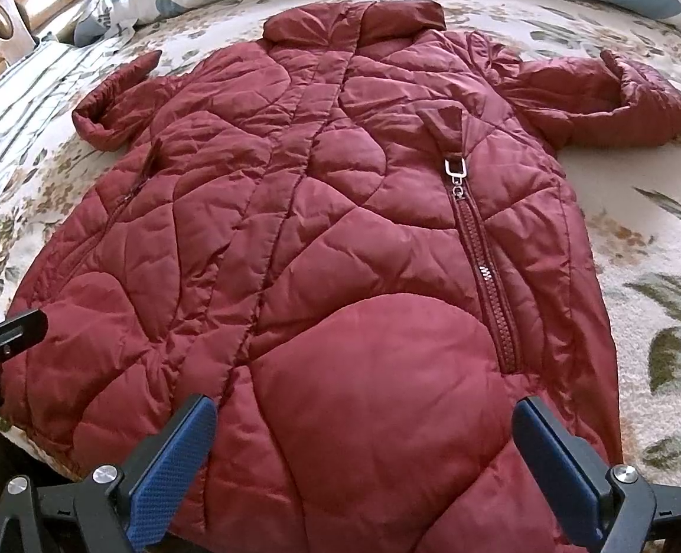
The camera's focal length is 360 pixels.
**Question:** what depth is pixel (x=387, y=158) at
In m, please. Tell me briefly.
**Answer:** In this image, the depth of pixel (x=387, y=158) is roughly 0.282 metres.

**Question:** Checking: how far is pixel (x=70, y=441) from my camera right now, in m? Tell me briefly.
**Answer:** The depth of pixel (x=70, y=441) is 0.189 metres.

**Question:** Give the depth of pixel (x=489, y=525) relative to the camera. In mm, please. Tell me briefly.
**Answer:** The estimated depth of pixel (x=489, y=525) from the camera is 119 millimetres.

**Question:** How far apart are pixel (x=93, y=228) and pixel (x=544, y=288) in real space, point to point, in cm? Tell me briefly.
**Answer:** Pixel (x=93, y=228) and pixel (x=544, y=288) sit about 39.1 centimetres from each other.

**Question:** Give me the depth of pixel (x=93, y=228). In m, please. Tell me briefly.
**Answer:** Pixel (x=93, y=228) appears at a camera distance of 0.304 metres.

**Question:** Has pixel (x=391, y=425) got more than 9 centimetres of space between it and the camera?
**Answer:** yes

